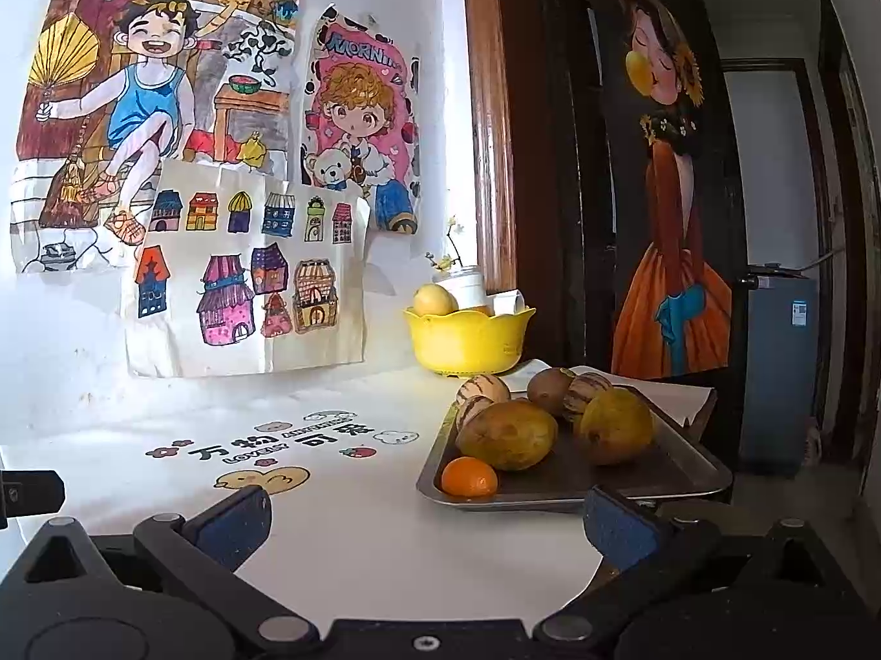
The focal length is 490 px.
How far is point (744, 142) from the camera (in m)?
1.87
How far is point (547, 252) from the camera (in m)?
0.90
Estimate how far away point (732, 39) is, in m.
1.76
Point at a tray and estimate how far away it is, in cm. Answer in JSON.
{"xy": [674, 469], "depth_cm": 31.1}
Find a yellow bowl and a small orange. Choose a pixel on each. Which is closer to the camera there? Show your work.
Yellow bowl: at (462, 343), depth ≈ 68.4 cm
Small orange: at (466, 477), depth ≈ 27.8 cm
Compare the depths: 27.8 < 68.4
Closer: small orange
